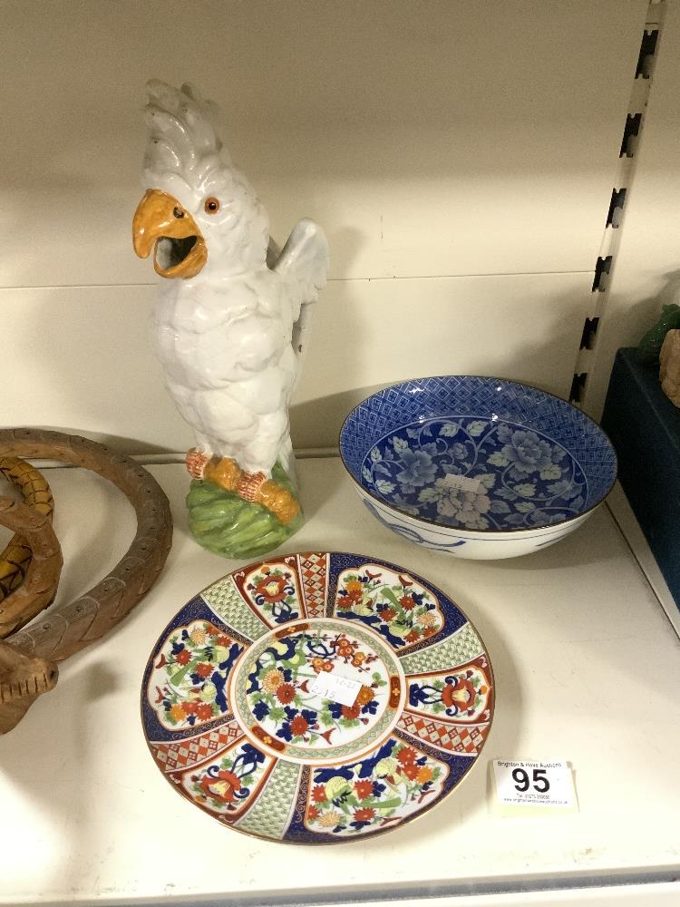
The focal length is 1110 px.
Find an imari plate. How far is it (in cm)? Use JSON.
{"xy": [318, 698], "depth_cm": 82.6}
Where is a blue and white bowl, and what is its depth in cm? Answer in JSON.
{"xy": [476, 464], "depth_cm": 99.6}
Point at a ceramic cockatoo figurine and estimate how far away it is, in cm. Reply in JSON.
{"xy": [227, 323], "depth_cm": 81.8}
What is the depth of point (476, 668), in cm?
82.8
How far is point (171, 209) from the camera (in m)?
0.77
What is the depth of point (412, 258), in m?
0.96
